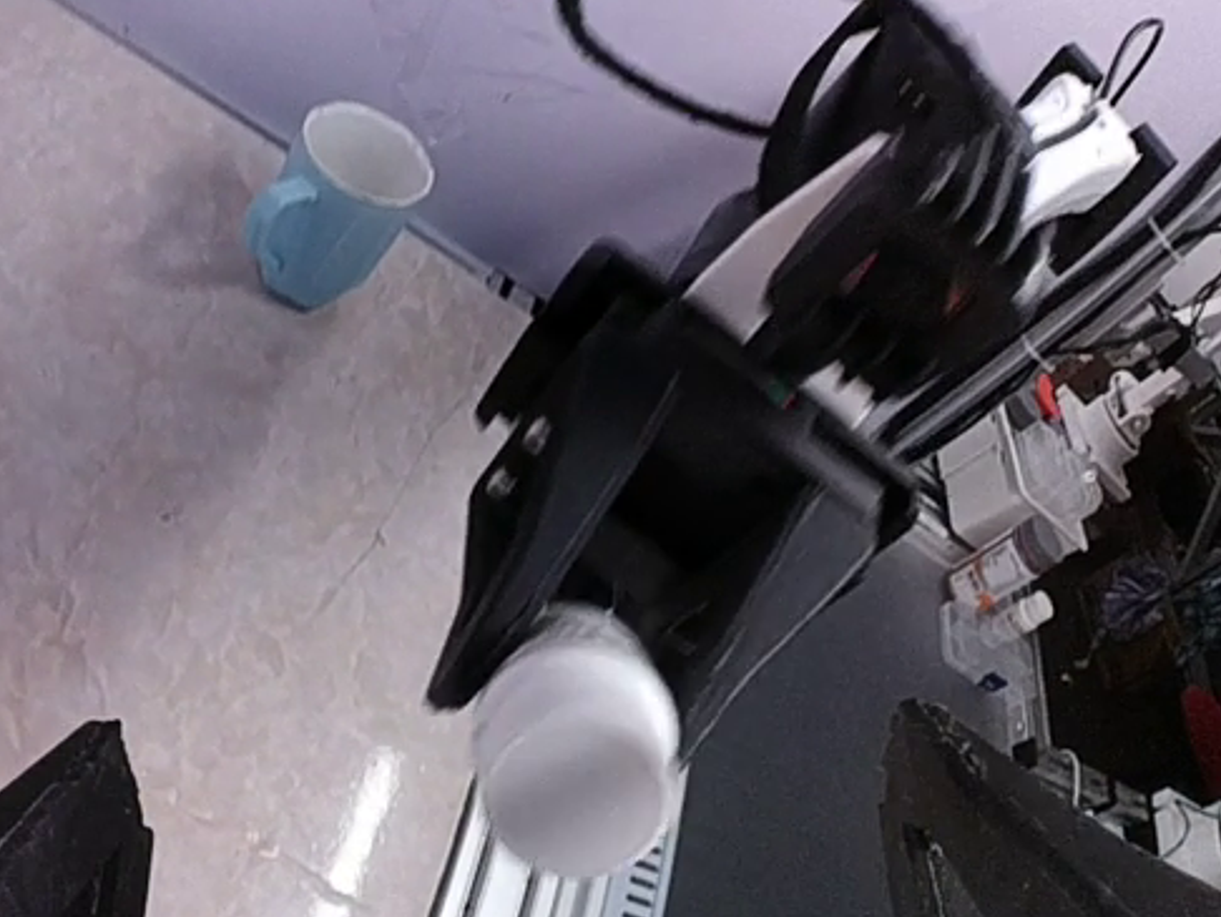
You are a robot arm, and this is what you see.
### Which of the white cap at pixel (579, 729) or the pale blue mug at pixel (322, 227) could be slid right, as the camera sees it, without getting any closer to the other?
The white cap.

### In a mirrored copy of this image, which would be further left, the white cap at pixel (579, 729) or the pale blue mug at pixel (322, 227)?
The white cap.

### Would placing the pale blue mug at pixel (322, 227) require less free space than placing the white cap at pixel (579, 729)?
No.

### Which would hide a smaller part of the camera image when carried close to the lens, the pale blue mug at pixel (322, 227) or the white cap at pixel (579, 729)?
The white cap.

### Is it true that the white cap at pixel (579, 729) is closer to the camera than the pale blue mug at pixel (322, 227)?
Yes.

